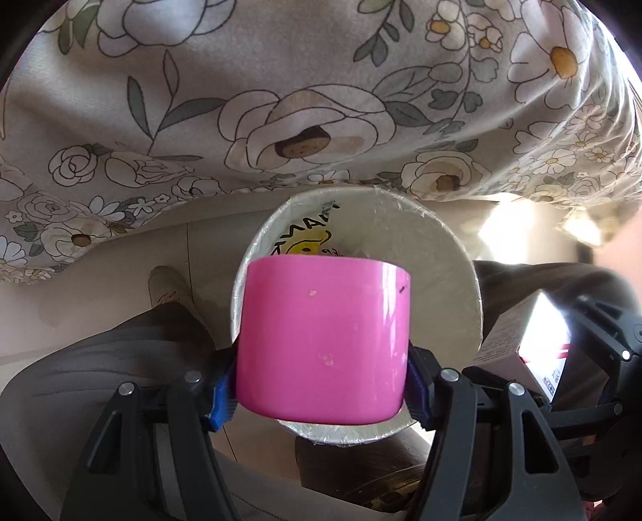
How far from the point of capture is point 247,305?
0.09 metres

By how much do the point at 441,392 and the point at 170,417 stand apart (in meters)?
0.09

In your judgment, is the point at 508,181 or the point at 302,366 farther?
the point at 508,181

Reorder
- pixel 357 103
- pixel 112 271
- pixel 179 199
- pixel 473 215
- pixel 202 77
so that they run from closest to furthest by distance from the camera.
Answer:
pixel 202 77, pixel 357 103, pixel 179 199, pixel 112 271, pixel 473 215

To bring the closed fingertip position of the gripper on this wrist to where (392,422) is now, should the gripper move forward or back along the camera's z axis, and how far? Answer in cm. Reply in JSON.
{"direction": "forward", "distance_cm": 7.8}

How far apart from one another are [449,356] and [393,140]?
0.25 m

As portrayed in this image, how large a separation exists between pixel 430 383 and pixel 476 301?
0.20m

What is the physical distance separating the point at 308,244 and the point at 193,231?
0.30 m

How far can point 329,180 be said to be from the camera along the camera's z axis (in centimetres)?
21.5

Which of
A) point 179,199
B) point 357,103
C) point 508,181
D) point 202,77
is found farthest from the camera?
point 508,181

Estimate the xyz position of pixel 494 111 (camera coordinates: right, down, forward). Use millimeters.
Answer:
(91, -83, 87)

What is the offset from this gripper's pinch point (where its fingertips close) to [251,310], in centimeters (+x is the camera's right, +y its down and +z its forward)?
(-2.5, -2.0, -4.9)

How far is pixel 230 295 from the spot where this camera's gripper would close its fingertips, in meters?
0.39

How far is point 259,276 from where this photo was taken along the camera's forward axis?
0.273 feet

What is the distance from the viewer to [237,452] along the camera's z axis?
46.5 cm

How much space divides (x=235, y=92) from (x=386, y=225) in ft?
0.73

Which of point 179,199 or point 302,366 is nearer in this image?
point 302,366

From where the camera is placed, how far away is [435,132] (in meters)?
0.11

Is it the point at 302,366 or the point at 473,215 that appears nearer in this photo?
the point at 302,366

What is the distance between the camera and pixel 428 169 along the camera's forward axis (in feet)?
0.63

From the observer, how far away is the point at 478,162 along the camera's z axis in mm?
162

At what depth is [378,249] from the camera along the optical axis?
1.083ft

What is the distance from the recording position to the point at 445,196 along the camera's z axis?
22.8cm

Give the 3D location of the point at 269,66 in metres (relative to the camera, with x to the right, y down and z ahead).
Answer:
(-0.019, -0.068, 0.062)

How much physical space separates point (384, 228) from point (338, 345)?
22.3 cm

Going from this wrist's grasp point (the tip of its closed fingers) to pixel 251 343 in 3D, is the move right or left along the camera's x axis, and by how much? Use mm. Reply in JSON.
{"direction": "left", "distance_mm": 24}

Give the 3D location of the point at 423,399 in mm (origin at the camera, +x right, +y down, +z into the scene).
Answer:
(34, 45, 69)
